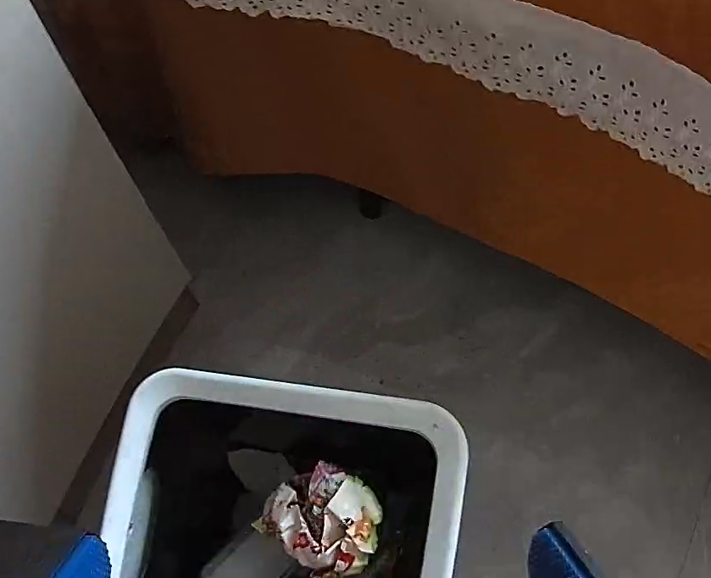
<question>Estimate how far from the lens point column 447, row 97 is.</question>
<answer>Roughly 38.9 cm from the viewpoint.</answer>
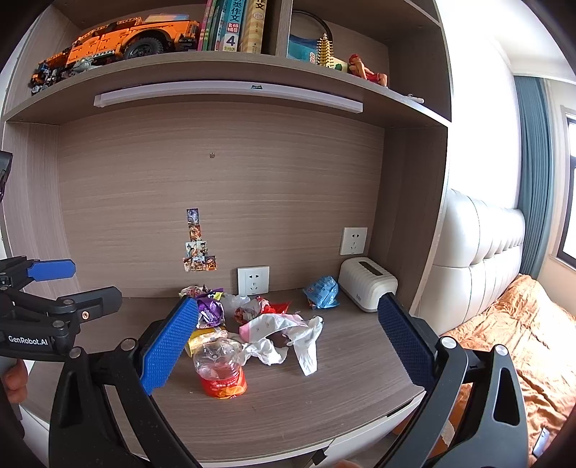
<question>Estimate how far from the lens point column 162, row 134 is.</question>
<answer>Roughly 40.6 cm from the viewpoint.</answer>
